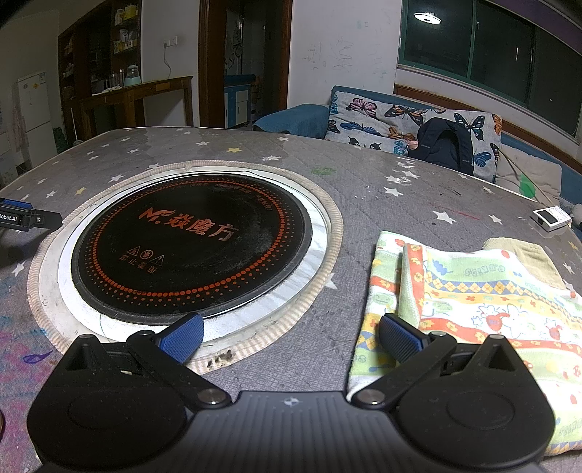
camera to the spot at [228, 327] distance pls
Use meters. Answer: 0.154 m
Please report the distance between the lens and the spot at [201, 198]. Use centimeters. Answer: 28.0 cm
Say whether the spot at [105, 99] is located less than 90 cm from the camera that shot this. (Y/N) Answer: N
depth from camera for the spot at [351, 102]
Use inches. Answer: 58.8 in
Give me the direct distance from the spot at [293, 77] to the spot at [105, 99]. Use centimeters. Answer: 145.7 cm
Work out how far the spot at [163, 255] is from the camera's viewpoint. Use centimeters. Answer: 20.3 cm
